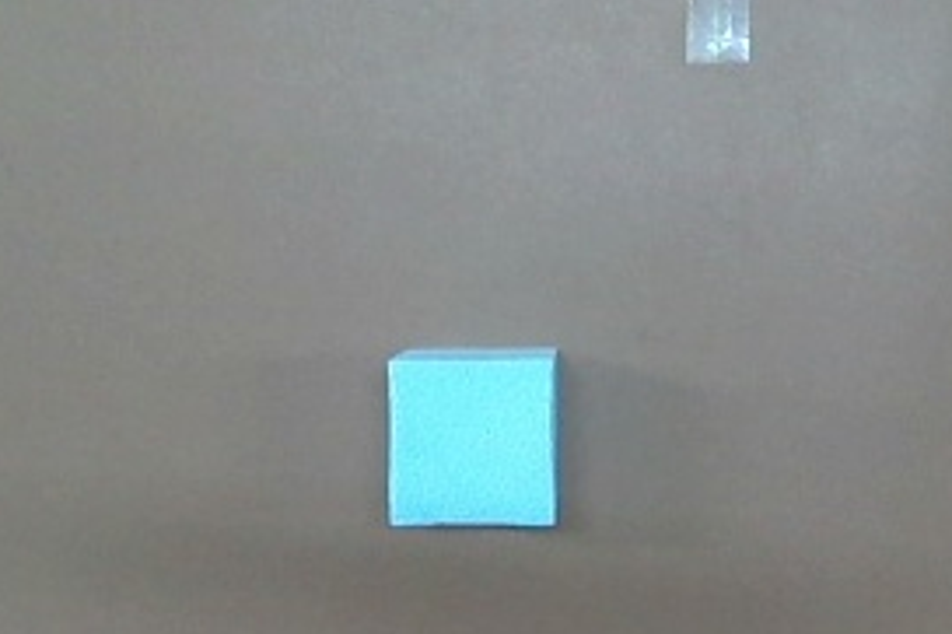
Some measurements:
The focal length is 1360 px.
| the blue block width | 59 mm |
